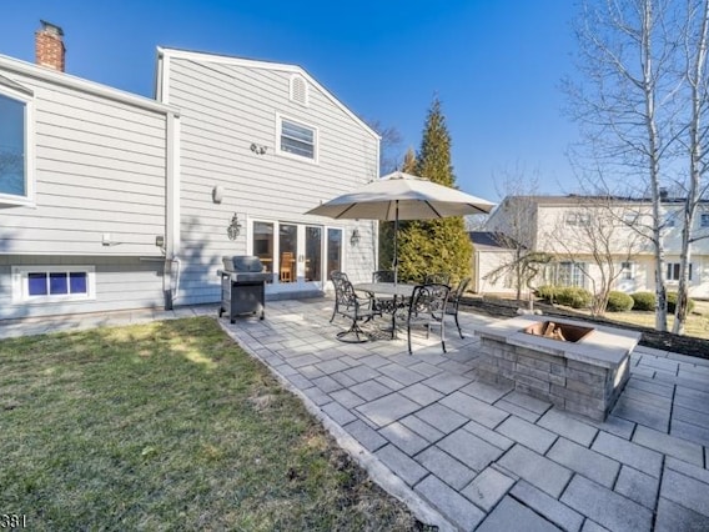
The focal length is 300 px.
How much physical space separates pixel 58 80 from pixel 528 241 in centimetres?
1270

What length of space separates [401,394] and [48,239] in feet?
20.0

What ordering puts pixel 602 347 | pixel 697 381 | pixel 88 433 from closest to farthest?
pixel 88 433 < pixel 602 347 < pixel 697 381

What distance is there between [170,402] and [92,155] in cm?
510

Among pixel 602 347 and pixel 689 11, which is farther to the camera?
pixel 689 11

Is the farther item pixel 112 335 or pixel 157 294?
pixel 157 294

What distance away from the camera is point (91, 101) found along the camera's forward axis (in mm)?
5341

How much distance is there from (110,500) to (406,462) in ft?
5.33

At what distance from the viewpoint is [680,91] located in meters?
5.46

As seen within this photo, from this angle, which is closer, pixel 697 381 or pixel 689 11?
pixel 697 381

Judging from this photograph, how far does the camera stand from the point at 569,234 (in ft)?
50.2

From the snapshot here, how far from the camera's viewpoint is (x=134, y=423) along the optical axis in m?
2.31

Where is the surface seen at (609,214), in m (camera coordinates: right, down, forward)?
(6.69, -1.36, 7.82)

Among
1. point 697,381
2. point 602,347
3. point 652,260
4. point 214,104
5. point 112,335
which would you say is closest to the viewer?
point 602,347

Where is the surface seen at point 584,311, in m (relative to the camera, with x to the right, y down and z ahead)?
(8.26, 1.62, 10.72)

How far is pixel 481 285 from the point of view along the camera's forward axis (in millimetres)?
15845

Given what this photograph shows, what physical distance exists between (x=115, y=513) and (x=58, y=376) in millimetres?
2364

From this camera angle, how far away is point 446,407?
2.52 metres

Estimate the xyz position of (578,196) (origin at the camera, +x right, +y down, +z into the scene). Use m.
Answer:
(6.49, -2.01, 8.66)

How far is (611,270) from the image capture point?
836 centimetres

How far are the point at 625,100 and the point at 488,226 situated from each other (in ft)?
49.3

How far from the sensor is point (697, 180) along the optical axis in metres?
5.21

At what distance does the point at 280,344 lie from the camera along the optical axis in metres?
4.16
